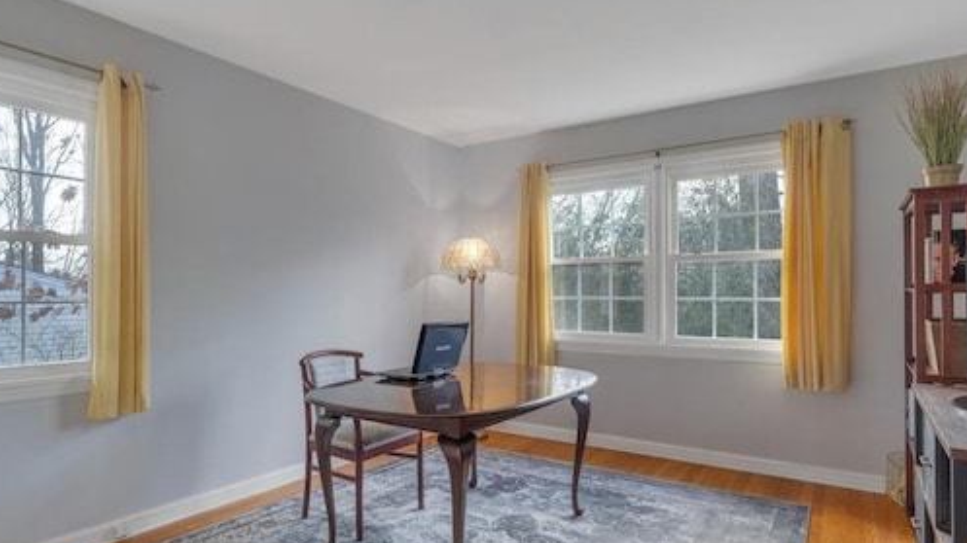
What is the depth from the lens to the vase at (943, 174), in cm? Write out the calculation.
Edge pixels: (923, 177), (961, 173)
Actual size parallel to the image plane: about 15.9 cm
Size in pixels = sqrt((961 - 923)^2 + (177 - 173)^2) = 38 px
Focal length: about 560 px
Distance from the camera = focal length * actual size / size in pixels = 560 * 15.9 / 38 = 234.3 cm
